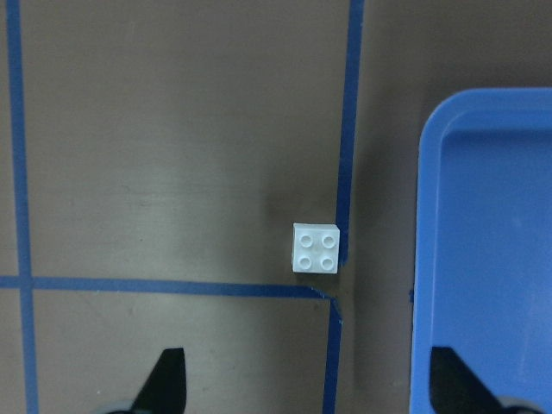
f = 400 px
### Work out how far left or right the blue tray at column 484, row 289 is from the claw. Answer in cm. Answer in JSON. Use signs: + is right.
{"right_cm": 13.0}

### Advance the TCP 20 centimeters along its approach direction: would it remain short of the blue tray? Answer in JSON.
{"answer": false}

